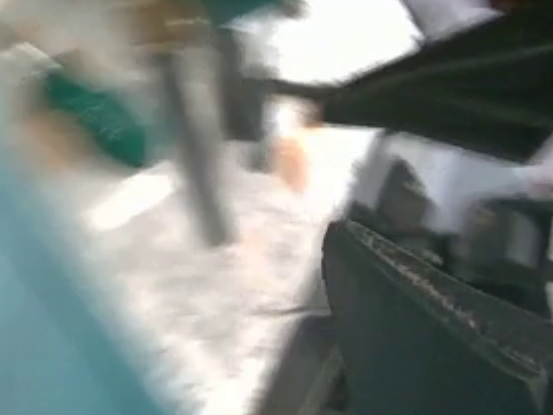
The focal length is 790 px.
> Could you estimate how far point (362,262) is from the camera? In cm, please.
13.3
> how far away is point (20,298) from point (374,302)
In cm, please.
12.3
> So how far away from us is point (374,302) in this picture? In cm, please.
12.8
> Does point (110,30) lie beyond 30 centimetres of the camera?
yes
